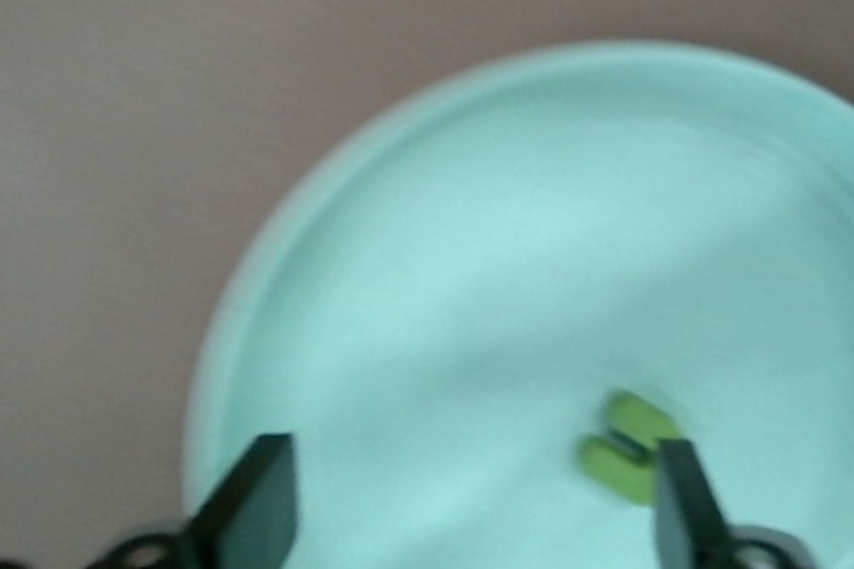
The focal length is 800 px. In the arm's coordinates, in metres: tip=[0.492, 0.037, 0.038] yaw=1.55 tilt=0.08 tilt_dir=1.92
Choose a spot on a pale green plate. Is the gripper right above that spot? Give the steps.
Pale green plate: at (672, 222)
Where the gripper would land: (478, 404)
Error right in the image ≈ 0.050 m
Error up in the image ≈ 0.046 m
Image right, in the arm's axes = (cos(yaw), sin(yaw)) = (cos(1.55), sin(1.55)) = (0.021, 1.000)
Image up, in the arm's axes = (-sin(yaw), cos(yaw)) = (-1.000, 0.021)
Move = error right × image right + error up × image up = 0.050 × (0.021, 1.000) + 0.046 × (-1.000, 0.021) = (-0.045, 0.051) m
New position = tip + move = (0.492, 0.037) + (-0.045, 0.051) = (0.447, 0.088) m
Distance to move = √((-0.045)² + 0.051²) = 0.068 m
Lined up (within 0.02 m)? 0.068 ≥ 0.02, so no
